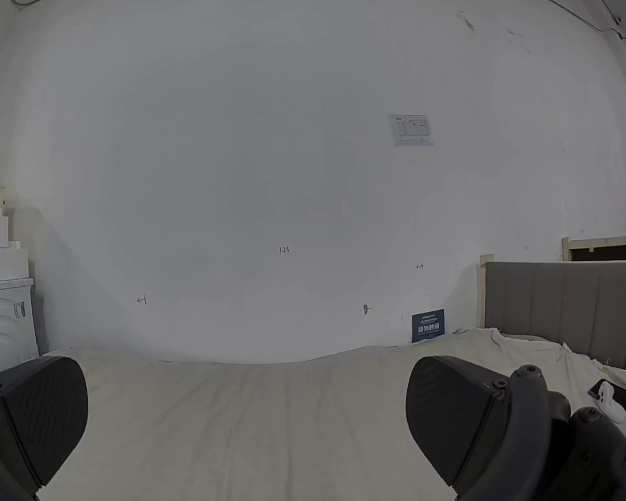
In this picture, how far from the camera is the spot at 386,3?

About 1.277 metres

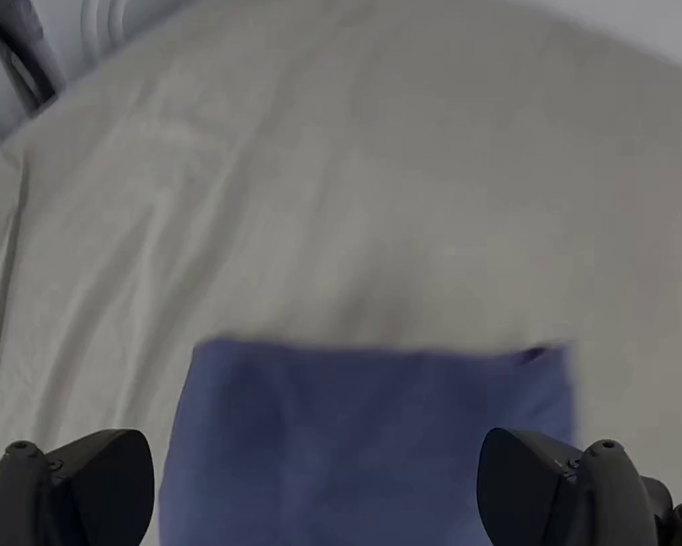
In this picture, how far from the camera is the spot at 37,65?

About 0.525 metres

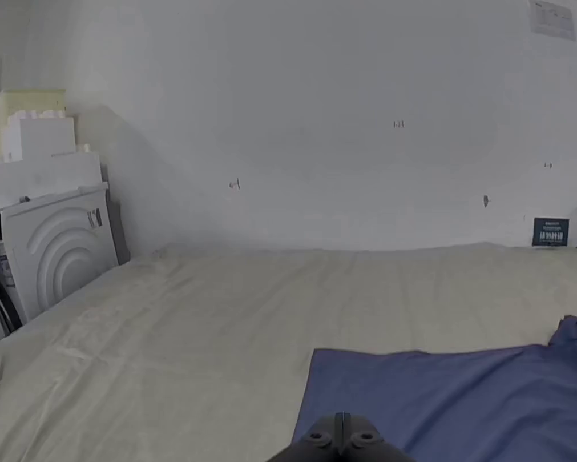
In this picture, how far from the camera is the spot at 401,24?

About 1.008 metres

